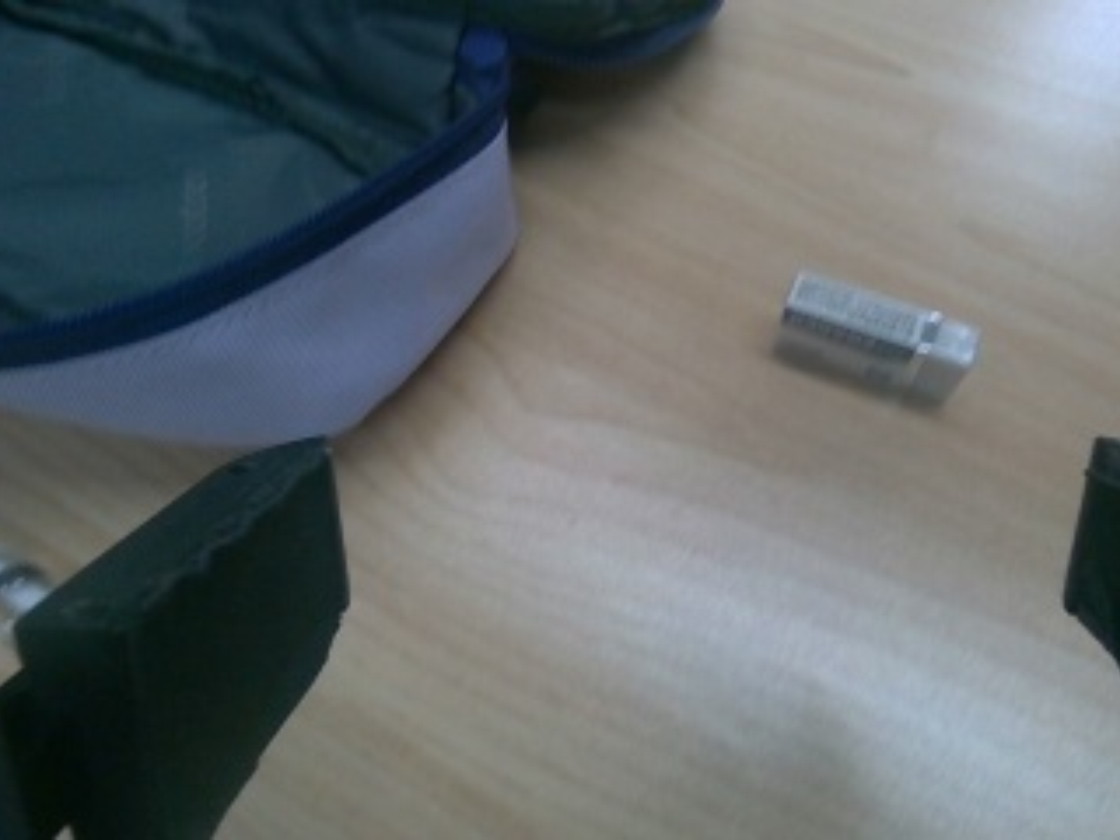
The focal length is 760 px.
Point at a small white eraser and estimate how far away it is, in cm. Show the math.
Position in the image: (862, 334)
Opposite edges: (787, 312), (967, 369)
Size in the image = √((967 - 787)² + (369 - 312)²) = 189 px
Physical size ≈ 4.2 cm
Distance = focal length × physical size / size in the image = 760 × 4.2 / 189 = 16.9 cm
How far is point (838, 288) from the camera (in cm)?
17.5
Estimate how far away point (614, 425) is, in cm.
17.8
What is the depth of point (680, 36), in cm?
21.2
